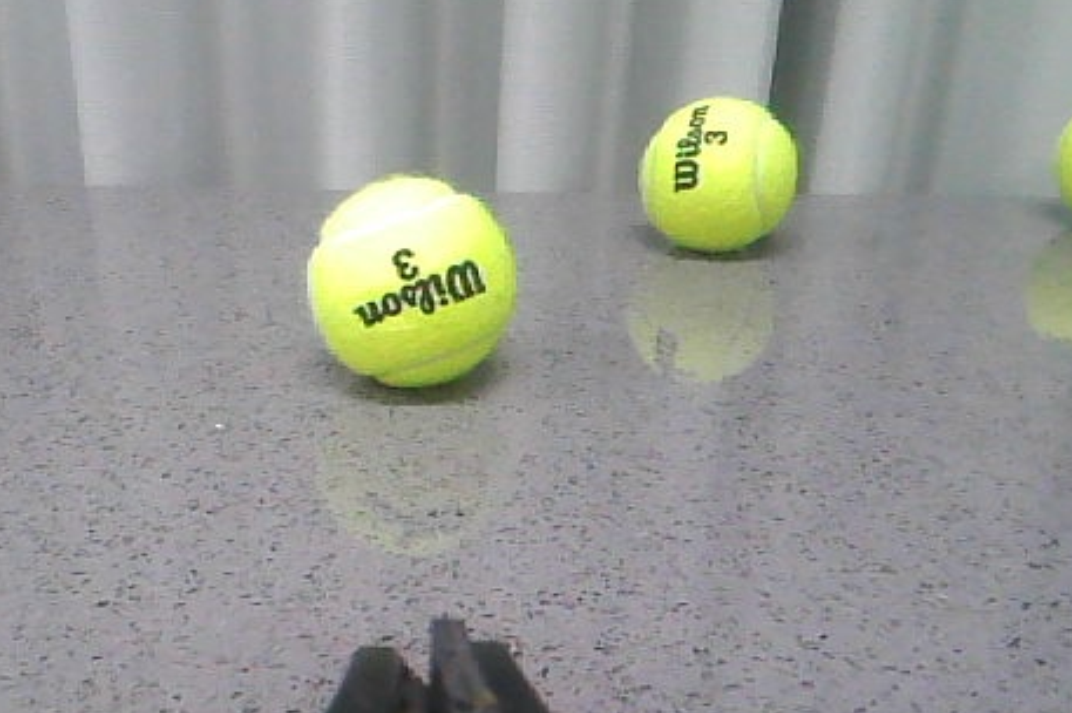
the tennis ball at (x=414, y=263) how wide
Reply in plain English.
I'd estimate 2.6 in.

